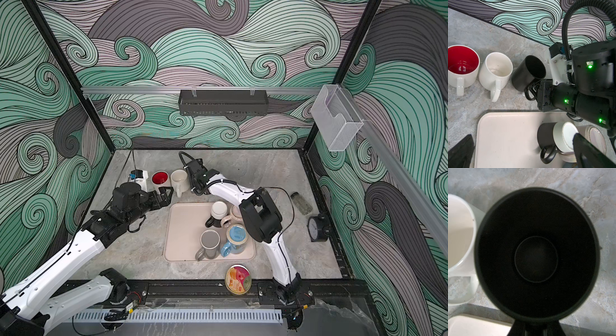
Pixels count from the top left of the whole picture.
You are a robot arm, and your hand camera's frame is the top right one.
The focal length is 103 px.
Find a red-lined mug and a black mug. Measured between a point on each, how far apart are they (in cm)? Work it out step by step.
Red-lined mug: pixel (460, 65), depth: about 30.6 cm
Black mug: pixel (527, 74), depth: about 29.5 cm
Gap across the image: about 20.1 cm
Depth gap = 30.6 - 29.5 = 1.1 cm
Distance = sqrt(gap across the image^2 + depth gap^2) = sqrt(20.1^2 + 1.1^2) = 20.1 cm
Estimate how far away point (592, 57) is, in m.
0.134
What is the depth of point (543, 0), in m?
0.460
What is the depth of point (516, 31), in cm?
56.8
